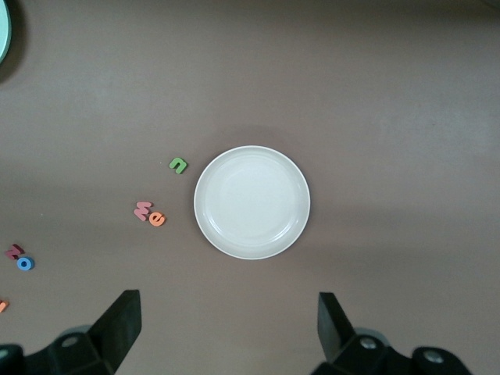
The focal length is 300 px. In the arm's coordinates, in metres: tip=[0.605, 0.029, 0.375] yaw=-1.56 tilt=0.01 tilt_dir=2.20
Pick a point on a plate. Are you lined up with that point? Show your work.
Plate: pixel (252, 198)
Where the gripper would land: (245, 197)
Gap right in the image ≈ 0.014 m
Gap up in the image ≈ -0.002 m
Image right, in the arm's axes = (cos(yaw), sin(yaw)) = (cos(-1.56), sin(-1.56)) = (0.011, -1.000)
Image up, in the arm's axes = (-sin(yaw), cos(yaw)) = (1.000, 0.011)
Move = gap right × image right + gap up × image up = 0.014 × (0.011, -1.000) + (-0.002) × (1.000, 0.011) = (-0.002, -0.014) m
Target = tip + move = (0.605, 0.029) + (-0.002, -0.014) = (0.603, 0.015) m
Length of the move = √((-0.002)² + (-0.014)²) = 0.014 m
Lined up (within 0.02 m)? 0.014 < 0.02, so yes
